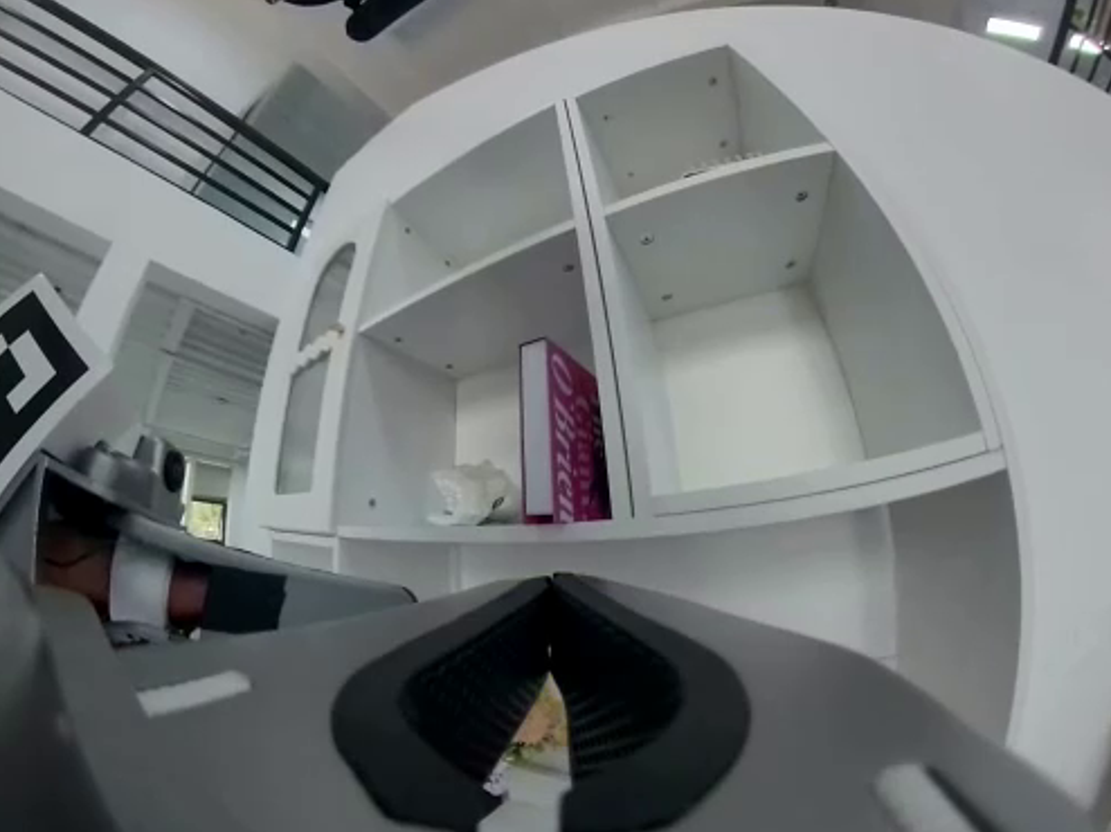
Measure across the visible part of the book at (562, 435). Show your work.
True size ≈ 16.0 cm
Endpoints: (559, 346), (566, 523)
Size in the image = √((566 - 559)² + (523 - 346)²) = 177 px
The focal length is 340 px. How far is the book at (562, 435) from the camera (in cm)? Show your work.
Depth = focal length × true size / size in the image = 340 × 16.0 / 177 = 30.7 cm
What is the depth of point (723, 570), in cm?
39.5
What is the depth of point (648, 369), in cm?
36.0
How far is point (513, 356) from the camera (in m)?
0.613
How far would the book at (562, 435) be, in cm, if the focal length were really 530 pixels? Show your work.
Depth = focal length × true size / size in the image = 530 × 16.0 / 177 = 47.9 cm
